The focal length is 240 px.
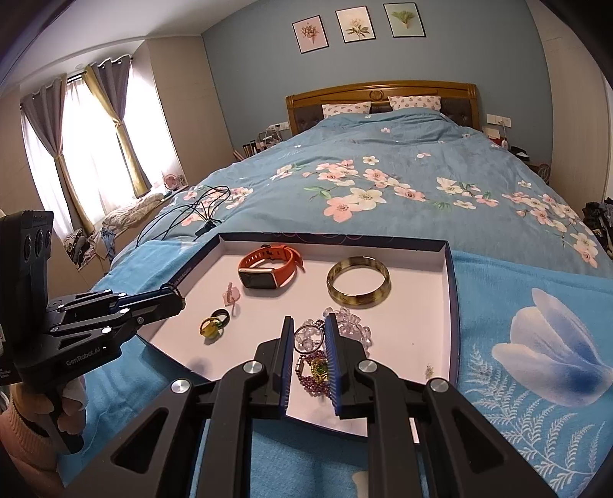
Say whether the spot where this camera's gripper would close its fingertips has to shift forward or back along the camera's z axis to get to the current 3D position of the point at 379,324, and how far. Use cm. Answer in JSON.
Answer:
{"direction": "forward", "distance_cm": 5.7}

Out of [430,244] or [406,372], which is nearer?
[406,372]

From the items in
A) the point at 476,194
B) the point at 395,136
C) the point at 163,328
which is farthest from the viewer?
the point at 395,136

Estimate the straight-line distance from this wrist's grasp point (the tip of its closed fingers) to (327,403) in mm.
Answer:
62

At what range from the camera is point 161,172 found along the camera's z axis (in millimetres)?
2153

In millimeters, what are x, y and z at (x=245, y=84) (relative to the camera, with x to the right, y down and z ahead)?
(-695, -2032, 1996)

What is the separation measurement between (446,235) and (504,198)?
0.364 meters

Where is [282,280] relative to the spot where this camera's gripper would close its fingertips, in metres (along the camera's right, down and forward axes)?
(-0.028, -0.020, 0.117)

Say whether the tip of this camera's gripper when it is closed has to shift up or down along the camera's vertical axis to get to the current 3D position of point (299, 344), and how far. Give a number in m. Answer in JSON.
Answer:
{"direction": "down", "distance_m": 0.029}

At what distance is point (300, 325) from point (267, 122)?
8.763 ft

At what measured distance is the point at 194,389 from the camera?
0.063m

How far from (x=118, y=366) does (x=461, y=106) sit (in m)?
2.332

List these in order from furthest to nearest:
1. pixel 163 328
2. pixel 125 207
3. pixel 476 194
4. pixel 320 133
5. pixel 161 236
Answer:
pixel 125 207 → pixel 320 133 → pixel 161 236 → pixel 476 194 → pixel 163 328

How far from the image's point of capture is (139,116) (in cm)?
163.8

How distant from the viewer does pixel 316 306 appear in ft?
0.715

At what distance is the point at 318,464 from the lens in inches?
4.29

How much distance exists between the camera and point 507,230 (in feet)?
1.173

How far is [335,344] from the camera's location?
9.4 cm

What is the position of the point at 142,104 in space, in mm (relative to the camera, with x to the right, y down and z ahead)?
(-1770, -1717, 1594)

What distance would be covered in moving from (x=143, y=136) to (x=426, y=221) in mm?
2735

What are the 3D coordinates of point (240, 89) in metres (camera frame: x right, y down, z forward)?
(-0.771, -2.014, 2.062)

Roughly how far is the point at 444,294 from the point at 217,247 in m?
0.294

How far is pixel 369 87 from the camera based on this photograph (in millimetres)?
1578

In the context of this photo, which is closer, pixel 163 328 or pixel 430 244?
pixel 430 244

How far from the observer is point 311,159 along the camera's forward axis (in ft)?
2.686

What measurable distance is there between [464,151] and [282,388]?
4.021 ft

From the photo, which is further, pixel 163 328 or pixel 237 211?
pixel 237 211
